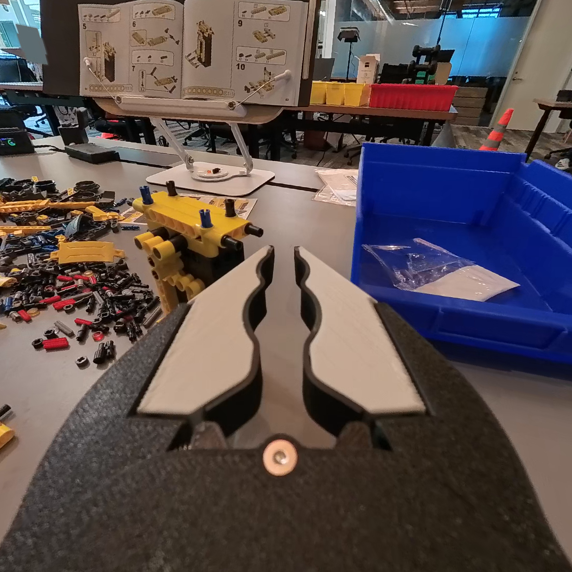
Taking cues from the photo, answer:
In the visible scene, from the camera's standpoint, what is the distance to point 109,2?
421mm

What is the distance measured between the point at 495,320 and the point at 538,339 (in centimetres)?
3.4

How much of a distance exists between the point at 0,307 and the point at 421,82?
2264 millimetres

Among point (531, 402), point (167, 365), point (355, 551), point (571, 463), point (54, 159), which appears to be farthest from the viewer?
point (54, 159)

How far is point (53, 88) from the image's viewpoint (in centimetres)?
47.9

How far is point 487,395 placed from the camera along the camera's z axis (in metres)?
0.203

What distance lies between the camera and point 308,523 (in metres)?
0.045

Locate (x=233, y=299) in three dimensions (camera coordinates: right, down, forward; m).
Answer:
(-0.018, 0.005, 0.098)

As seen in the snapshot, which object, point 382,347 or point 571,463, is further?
point 571,463

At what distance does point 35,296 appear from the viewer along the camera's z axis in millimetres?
273

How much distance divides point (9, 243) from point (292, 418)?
40.1 centimetres

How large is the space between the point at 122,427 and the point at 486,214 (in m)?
0.499

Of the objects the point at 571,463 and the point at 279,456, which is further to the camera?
the point at 571,463

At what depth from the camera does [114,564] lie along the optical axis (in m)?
0.042

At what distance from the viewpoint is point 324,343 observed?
0.267 ft

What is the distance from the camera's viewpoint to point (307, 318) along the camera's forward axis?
11.5cm

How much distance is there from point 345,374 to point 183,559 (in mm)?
46

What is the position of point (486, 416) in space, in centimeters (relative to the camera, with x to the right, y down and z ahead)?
(4.4, 2.9, 6.4)

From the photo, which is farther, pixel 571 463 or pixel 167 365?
pixel 571 463

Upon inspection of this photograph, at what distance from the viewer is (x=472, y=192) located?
403mm

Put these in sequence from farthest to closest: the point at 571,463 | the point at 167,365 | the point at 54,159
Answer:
1. the point at 54,159
2. the point at 571,463
3. the point at 167,365

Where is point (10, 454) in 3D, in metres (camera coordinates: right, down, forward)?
(-0.157, 0.096, 0.168)

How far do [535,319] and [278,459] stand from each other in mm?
216
